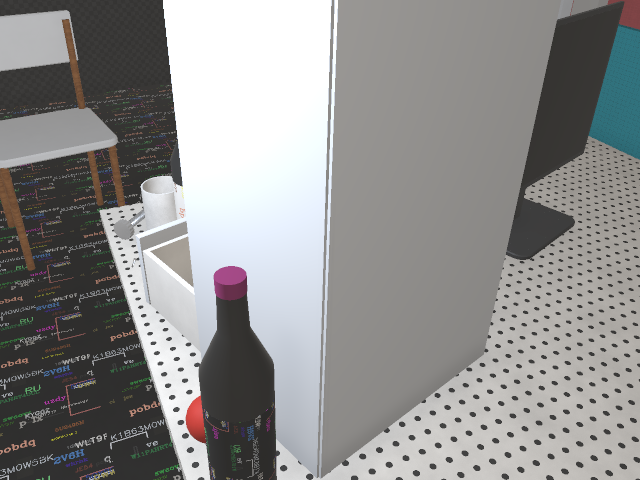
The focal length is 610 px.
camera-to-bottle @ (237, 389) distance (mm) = 583
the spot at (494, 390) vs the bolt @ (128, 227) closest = spot at (494, 390)
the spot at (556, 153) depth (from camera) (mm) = 1239
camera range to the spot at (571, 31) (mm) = 1068
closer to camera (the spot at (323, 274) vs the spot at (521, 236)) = spot at (323, 274)
